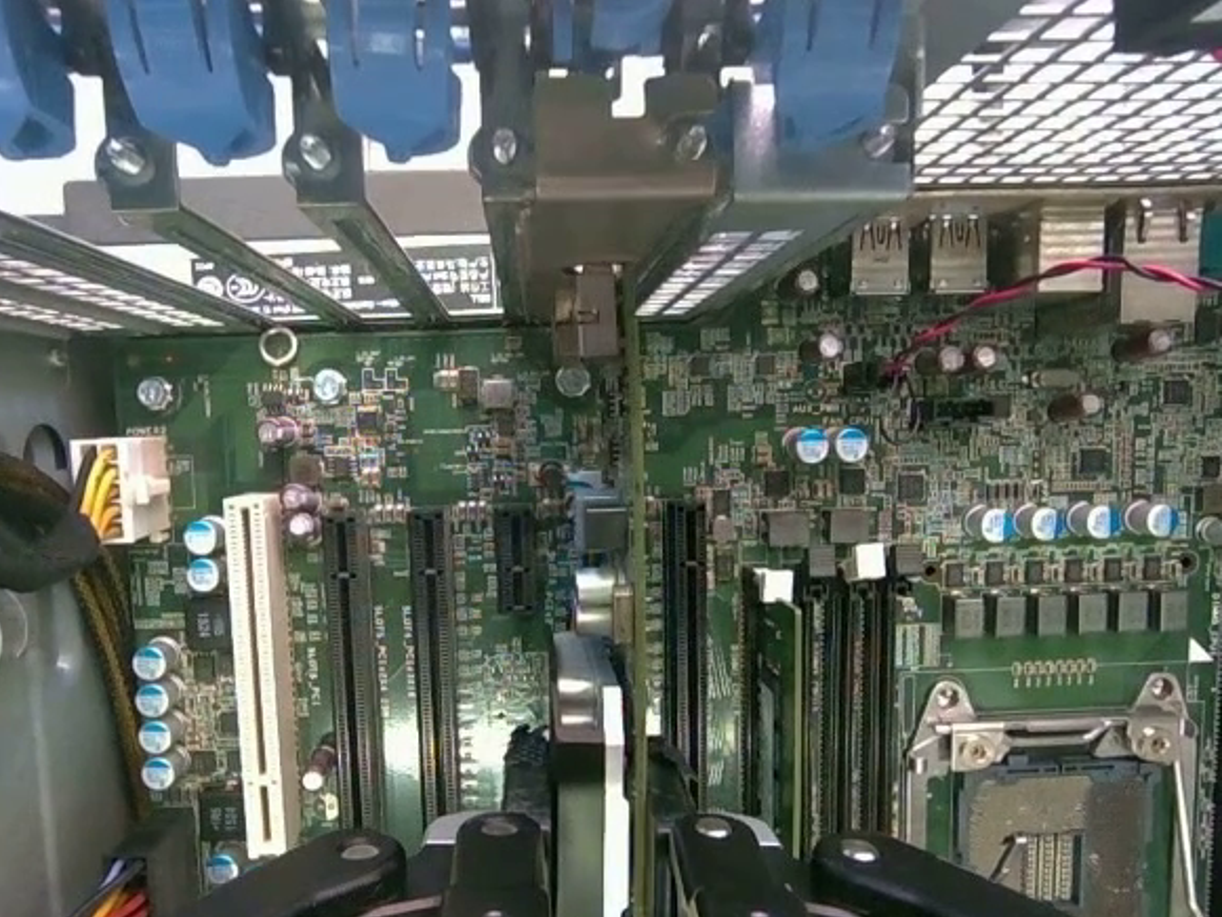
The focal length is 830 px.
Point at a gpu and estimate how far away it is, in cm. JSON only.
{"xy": [587, 747], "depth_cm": 13.0}
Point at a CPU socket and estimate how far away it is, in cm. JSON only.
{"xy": [1054, 802], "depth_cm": 21.1}
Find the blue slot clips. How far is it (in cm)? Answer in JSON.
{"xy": [394, 66], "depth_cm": 7.6}
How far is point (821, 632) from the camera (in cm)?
20.4
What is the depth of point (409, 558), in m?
0.203
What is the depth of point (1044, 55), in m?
0.103
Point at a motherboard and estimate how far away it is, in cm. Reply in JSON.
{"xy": [425, 434], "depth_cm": 20.0}
